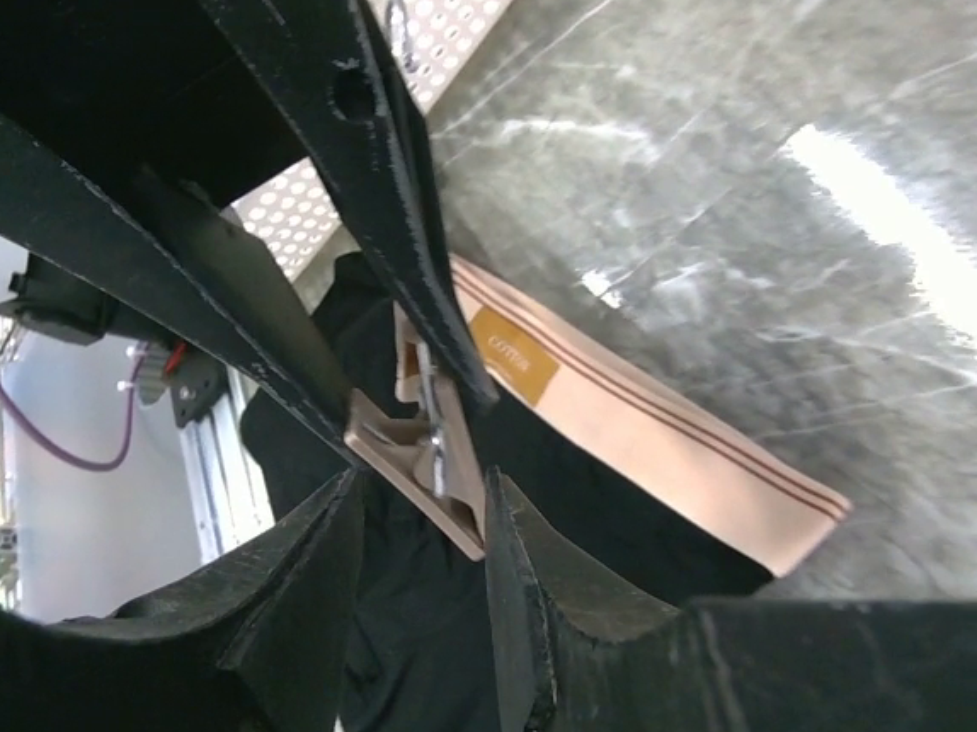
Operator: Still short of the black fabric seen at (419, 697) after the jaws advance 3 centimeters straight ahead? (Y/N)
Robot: N
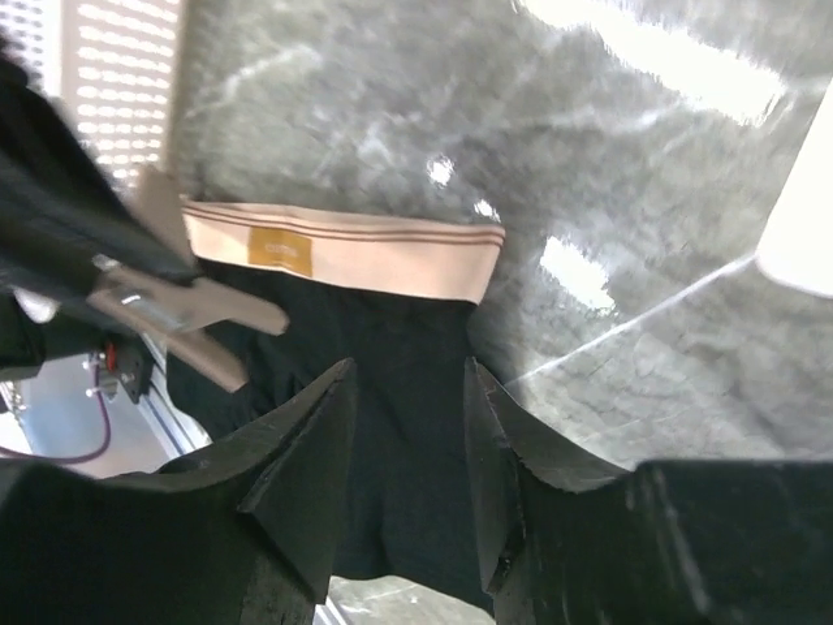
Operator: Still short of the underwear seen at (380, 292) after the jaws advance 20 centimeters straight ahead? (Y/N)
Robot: N
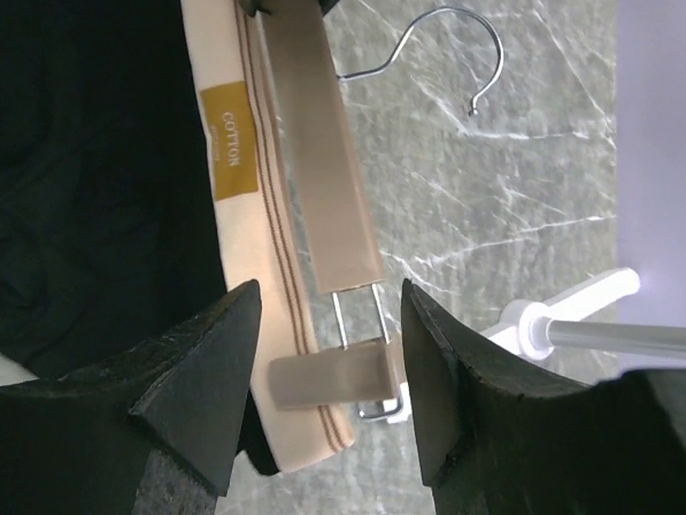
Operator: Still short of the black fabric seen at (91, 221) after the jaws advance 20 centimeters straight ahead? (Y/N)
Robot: N
